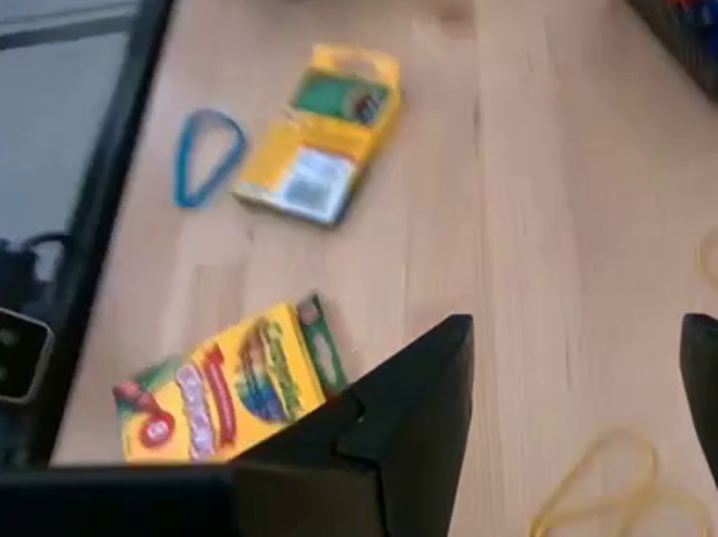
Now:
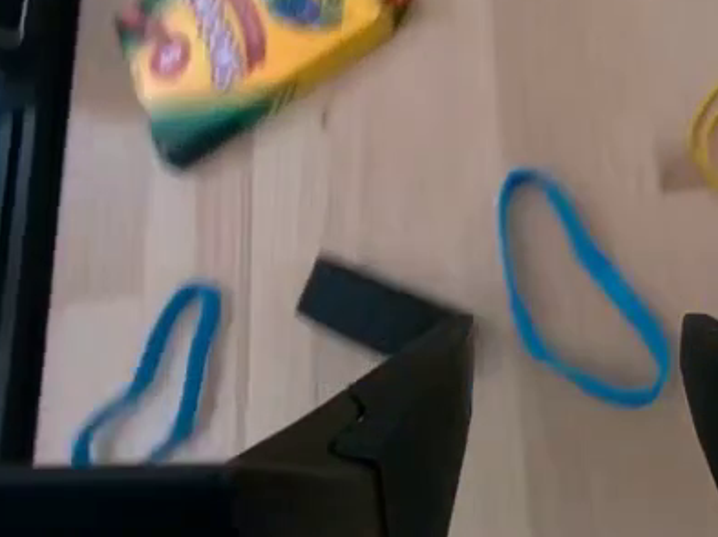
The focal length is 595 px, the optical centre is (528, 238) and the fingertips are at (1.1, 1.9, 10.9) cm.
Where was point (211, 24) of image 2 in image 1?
[193, 408]
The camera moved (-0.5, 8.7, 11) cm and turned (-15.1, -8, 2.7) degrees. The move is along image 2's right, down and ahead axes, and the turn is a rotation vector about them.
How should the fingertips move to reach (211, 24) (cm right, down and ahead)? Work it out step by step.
Match in image 1: (193, 408)
Lens distortion: small
Without the rotation = (193, 408) rotated by (15.1, 8, -2.7) degrees = (310, 253)
Disparity in y = 253 - 24 = 229 px
Pixels from centre = 253 - 238 = 15 px
Depth = (focal length · move down - pixels from centre · move ahead) / disparity = (595 · 8.7 - 15 · 11) / 229 = (5176.5 - 165) / 229 = 5011.5 / 229 = 21.9 cm
Right of the camera = (x - centre x) · depth / focal length = (211 - 528) · 21.9 / 595 = -11.7 cm
Down from the camera = (y - centre y) · depth / focal length = (24 - 238) · 21.9 / 595 = -7.9 cm
From the fingertips = (right, down, depth) - fingertips = (-11.7, -7.9, 21.9) - (1.1, 1.9, 10.9) = (-12.8, -9.8, 11.0) cm
Is that point where the fingertips would close? no
